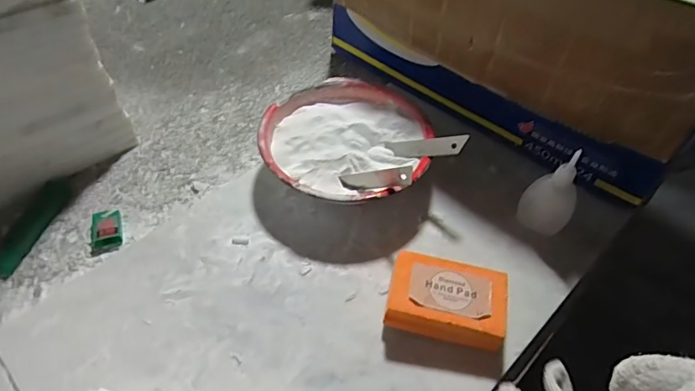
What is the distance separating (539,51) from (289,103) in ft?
0.81

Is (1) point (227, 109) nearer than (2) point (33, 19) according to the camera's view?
No

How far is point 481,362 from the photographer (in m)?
0.38

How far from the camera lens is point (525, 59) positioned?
1.456 feet

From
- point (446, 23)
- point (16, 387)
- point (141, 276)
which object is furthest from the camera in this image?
point (446, 23)

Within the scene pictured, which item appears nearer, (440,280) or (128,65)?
(440,280)

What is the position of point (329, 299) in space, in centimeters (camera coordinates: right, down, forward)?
(-1.5, 8.9, 41.2)

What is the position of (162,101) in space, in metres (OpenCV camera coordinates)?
(-0.225, -0.115, 0.587)

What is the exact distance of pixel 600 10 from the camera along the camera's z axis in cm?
37.6

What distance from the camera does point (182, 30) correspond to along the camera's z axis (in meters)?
0.68

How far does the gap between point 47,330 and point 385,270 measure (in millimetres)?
282

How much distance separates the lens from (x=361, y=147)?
48.5 cm

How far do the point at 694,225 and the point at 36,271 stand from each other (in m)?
1.71

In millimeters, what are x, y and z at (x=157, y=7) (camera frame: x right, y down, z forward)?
(-280, -277, 711)

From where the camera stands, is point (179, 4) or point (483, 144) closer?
point (483, 144)

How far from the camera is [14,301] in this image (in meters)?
0.41

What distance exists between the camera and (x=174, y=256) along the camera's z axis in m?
0.43

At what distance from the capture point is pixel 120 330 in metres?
0.39

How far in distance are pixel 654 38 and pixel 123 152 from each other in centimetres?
51.3

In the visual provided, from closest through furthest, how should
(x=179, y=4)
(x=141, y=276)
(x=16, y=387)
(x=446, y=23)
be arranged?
(x=16, y=387)
(x=141, y=276)
(x=446, y=23)
(x=179, y=4)

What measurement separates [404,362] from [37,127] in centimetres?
39.3

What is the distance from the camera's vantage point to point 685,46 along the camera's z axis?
0.37 metres

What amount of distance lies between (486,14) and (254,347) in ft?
1.17
